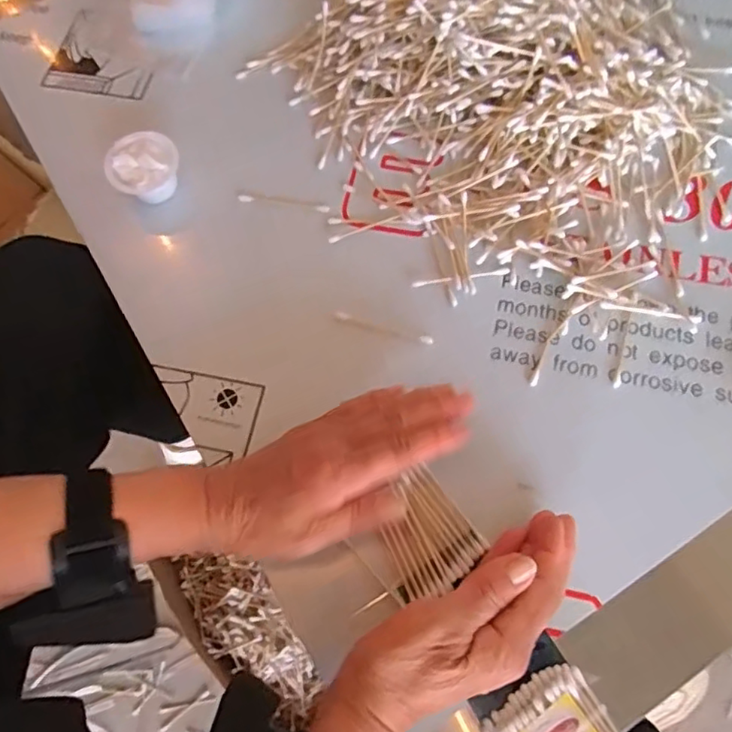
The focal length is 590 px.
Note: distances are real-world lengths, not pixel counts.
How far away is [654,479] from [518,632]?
6.02 inches

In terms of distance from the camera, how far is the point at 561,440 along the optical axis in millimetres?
386

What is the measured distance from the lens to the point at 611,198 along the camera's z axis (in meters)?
0.43

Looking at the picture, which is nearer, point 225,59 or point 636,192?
point 636,192

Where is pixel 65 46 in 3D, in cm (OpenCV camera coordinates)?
(-26.2, -27.8, 51.1)

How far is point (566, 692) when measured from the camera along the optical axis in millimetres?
322

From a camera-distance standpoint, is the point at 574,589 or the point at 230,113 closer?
the point at 574,589

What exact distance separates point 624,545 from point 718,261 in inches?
8.46

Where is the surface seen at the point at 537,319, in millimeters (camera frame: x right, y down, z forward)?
(121, -33, 414)

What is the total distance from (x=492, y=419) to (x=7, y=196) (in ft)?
2.97

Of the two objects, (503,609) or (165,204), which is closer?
(503,609)

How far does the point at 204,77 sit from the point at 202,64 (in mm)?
12

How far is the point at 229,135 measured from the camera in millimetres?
476

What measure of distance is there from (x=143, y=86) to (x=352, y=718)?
49.1 centimetres

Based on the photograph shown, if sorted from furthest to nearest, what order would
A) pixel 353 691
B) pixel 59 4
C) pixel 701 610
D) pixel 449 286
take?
pixel 59 4 → pixel 449 286 → pixel 701 610 → pixel 353 691

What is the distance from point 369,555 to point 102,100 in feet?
1.41

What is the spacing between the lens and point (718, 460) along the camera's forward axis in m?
0.37

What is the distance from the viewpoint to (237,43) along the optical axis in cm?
50.2

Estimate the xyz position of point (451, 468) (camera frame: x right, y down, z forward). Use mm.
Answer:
(55, 66, 376)

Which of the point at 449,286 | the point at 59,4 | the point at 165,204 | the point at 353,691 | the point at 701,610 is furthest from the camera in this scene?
the point at 59,4

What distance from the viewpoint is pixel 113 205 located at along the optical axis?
0.47m

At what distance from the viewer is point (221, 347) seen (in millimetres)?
418

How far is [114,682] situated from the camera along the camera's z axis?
0.74 meters
